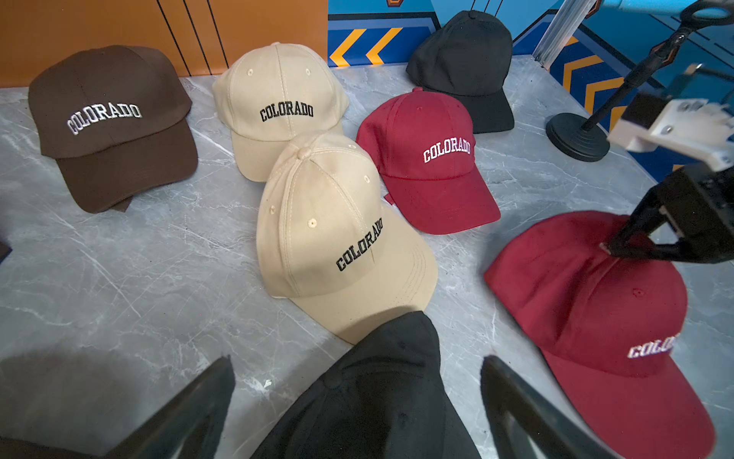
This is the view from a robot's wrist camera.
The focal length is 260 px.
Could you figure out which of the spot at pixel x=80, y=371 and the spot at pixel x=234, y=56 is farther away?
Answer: the spot at pixel x=234, y=56
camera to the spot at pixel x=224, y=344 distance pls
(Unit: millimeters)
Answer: 278 mm
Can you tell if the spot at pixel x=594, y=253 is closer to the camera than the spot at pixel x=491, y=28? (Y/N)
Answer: Y
